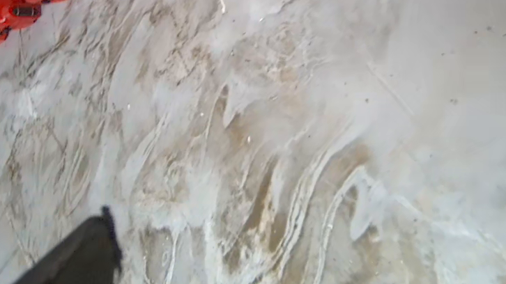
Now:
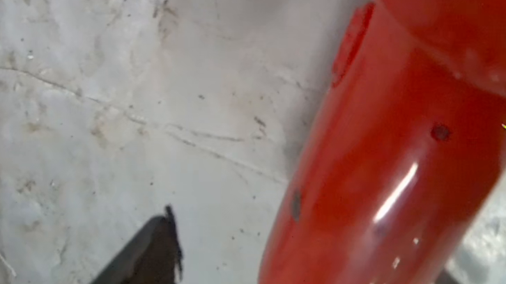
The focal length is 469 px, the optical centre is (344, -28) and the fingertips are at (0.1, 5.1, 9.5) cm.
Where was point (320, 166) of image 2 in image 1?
out of view
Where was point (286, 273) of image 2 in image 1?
out of view
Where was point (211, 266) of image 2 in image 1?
[437, 51]
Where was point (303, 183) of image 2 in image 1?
out of view
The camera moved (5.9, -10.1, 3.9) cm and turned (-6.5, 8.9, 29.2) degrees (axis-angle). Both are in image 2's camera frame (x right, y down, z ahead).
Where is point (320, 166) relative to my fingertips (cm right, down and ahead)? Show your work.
Match in image 1: out of view, so can't triangulate
Depth ~ 8.9 cm
Right of the camera ~ -0.5 cm
Down from the camera ~ 3.4 cm
Offset = (right, down, depth) - fingertips = (-0.5, 3.4, 8.9) - (0.1, 5.1, 9.5) = (-0.6, -1.7, -0.6) cm
If I closed now, would that point be between the fingertips? maybe
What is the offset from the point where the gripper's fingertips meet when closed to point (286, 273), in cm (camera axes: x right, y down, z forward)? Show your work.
Match in image 1: out of view, so can't triangulate
Depth ~ 10.0 cm
Right of the camera ~ -1.2 cm
Down from the camera ~ 6.0 cm
Offset = (right, down, depth) - fingertips = (-1.2, 6.0, 10.0) - (0.1, 5.1, 9.5) = (-1.3, 0.9, 0.5) cm
If I closed now, would that point be between the fingertips? maybe
